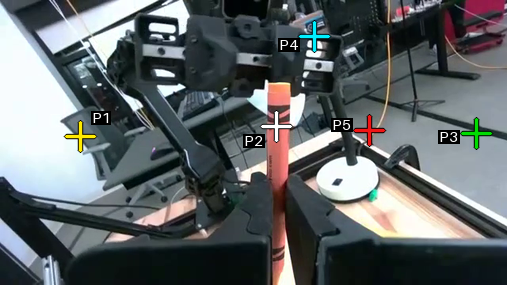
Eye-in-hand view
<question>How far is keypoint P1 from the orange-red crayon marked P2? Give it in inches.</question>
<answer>113.9</answer>
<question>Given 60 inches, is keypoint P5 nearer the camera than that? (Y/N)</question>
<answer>N.</answer>
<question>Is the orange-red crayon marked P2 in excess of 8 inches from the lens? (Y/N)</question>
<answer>N.</answer>
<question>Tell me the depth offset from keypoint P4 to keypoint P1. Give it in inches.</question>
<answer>86.3</answer>
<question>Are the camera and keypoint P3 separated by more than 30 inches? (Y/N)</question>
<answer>Y.</answer>
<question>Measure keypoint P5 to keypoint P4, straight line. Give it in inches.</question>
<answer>91.3</answer>
